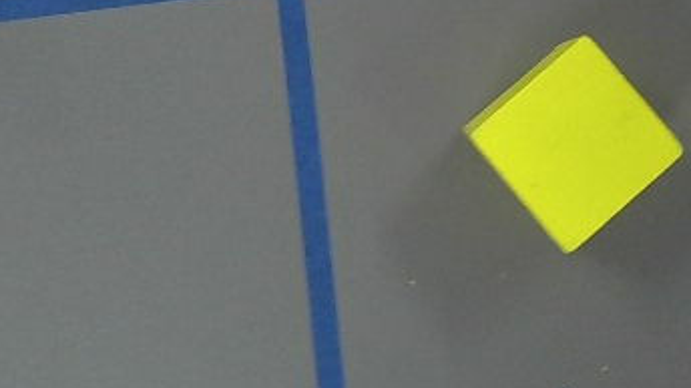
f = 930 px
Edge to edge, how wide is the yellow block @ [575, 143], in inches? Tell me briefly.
The breadth of the yellow block @ [575, 143] is about 1.9in.
